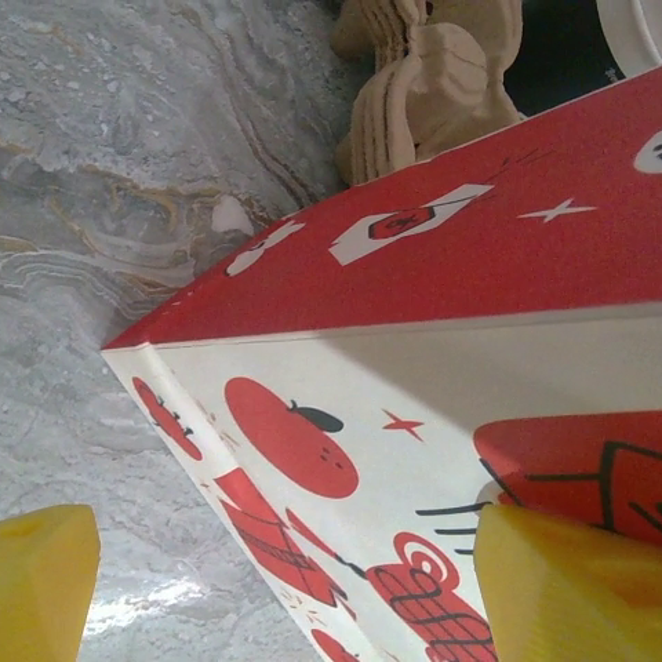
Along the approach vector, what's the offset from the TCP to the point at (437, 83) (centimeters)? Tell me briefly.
20.1 centimeters from the fingertips.
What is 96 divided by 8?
96 divided by 8 is 12.
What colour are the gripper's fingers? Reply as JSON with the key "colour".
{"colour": "yellow"}
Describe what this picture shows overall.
A red and white box with playful printed drawings sits on a grey marbled surface, seen at a steep tilt. Behind it is a lumpy tan object that looks like moulded pulp, next to something dark with a pale rim. Two yellow gripper fingers reach in at the bottom of the view.
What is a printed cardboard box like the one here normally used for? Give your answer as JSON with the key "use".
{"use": "holding and packaging items"}
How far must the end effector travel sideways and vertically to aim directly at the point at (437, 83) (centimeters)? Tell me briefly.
Shift it 6.9 centimeters to the right and 6.8 centimeters up.
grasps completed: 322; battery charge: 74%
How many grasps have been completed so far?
So far, 322 grasps have been completed.
